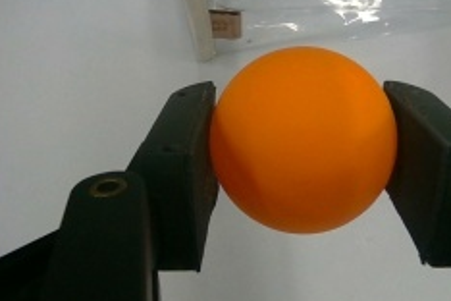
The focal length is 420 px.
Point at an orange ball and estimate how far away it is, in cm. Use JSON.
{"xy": [301, 126], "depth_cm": 8.8}
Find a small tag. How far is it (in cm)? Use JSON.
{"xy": [226, 18], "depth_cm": 23.0}
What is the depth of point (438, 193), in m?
0.078
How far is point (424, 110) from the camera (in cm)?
9.0
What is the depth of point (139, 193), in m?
0.071
